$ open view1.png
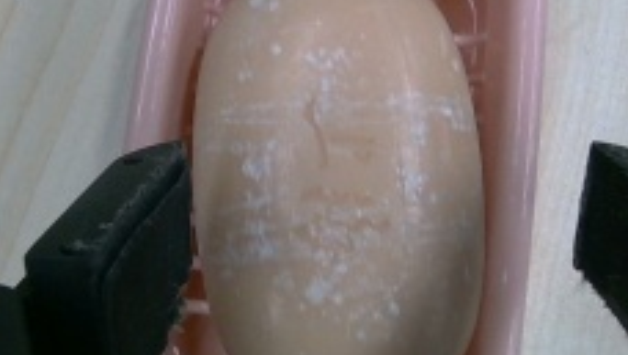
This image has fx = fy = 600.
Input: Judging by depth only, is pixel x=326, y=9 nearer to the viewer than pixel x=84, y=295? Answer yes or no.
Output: no
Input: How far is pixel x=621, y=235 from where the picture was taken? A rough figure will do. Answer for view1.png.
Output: 88 millimeters
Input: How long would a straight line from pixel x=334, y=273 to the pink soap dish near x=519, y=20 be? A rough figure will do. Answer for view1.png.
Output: 66 millimeters
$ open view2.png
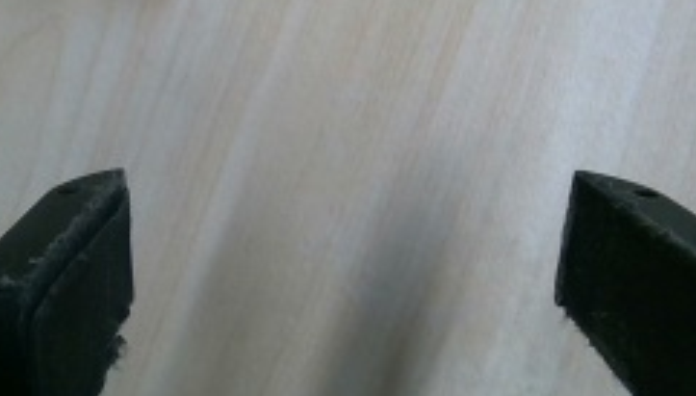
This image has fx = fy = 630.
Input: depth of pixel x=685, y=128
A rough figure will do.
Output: 148 millimeters
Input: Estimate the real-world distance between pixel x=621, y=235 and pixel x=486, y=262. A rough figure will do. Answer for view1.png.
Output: 38 millimeters
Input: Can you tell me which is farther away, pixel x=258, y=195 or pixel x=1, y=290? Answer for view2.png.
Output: pixel x=258, y=195
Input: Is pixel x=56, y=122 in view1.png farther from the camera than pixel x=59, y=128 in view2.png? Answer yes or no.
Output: yes
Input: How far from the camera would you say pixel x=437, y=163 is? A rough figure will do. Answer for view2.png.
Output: 141 millimeters
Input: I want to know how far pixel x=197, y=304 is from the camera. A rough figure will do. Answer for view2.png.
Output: 133 millimeters
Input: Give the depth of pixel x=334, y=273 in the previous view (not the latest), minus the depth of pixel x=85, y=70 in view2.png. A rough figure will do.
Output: -25 millimeters
